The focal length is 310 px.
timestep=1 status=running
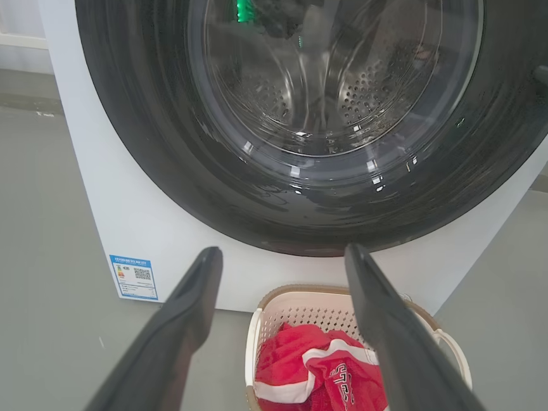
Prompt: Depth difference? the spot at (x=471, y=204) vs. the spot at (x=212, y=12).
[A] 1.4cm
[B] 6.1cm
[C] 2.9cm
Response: B

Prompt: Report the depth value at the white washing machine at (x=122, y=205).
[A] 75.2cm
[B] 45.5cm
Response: B

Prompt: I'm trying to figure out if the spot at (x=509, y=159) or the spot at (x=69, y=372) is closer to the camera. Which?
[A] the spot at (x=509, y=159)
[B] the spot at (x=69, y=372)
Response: A

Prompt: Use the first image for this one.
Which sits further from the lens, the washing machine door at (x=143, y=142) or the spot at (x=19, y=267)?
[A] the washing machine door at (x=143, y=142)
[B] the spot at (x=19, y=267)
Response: B

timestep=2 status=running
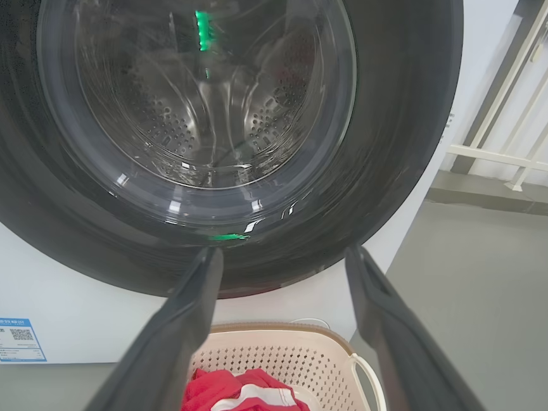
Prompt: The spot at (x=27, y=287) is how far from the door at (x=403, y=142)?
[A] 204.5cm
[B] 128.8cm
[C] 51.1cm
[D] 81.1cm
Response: C

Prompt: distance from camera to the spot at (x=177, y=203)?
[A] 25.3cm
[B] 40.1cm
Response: B

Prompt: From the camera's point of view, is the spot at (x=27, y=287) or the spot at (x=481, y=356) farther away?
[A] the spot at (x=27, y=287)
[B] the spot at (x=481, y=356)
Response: B

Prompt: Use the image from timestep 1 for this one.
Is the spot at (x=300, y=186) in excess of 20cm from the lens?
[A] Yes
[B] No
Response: A

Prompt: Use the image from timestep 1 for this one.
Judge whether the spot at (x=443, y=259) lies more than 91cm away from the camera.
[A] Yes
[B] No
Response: B

